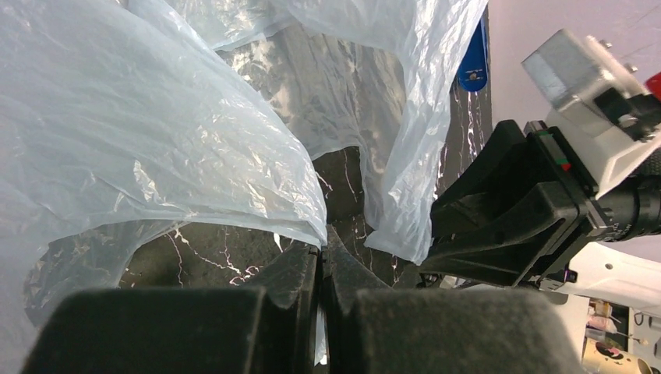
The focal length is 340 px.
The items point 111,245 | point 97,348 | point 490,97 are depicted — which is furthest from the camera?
point 490,97

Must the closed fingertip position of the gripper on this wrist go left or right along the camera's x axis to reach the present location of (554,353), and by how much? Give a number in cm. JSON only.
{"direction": "right", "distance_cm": 2.3}

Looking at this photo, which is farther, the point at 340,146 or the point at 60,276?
the point at 340,146

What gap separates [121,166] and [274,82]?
0.122 metres

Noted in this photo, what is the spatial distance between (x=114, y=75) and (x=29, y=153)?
0.143 feet

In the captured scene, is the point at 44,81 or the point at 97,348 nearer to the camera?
the point at 97,348

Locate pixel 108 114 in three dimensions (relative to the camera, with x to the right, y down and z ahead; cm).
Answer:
(-8.6, -3.0, 13.3)

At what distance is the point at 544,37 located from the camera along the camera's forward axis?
54.2 cm

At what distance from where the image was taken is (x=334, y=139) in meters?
0.260

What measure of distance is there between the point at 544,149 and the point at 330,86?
0.468 ft

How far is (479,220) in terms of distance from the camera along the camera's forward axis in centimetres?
23.3

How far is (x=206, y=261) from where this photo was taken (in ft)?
0.657

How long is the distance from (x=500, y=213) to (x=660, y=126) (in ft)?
0.314

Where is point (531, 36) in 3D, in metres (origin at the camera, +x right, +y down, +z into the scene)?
(0.344, -0.255, 0.551)

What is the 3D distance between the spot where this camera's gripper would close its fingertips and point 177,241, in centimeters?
8.7

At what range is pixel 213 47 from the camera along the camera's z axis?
0.189 m

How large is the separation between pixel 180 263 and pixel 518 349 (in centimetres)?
18.8

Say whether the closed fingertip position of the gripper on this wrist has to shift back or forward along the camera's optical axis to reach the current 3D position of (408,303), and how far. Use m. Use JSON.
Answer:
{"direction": "back", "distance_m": 0.117}

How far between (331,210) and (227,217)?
0.525 feet

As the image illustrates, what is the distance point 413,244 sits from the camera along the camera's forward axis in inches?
8.72

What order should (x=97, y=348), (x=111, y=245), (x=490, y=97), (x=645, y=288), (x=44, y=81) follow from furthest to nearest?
1. (x=490, y=97)
2. (x=645, y=288)
3. (x=111, y=245)
4. (x=44, y=81)
5. (x=97, y=348)

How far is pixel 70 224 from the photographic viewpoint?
13.5cm

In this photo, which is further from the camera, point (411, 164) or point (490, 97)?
point (490, 97)

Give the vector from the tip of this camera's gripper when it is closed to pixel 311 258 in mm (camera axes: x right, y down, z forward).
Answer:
(-1, 2, -50)

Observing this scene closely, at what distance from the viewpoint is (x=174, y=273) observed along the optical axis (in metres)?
0.185

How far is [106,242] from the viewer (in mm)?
153

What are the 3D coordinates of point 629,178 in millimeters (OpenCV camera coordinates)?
(182, -7, 198)
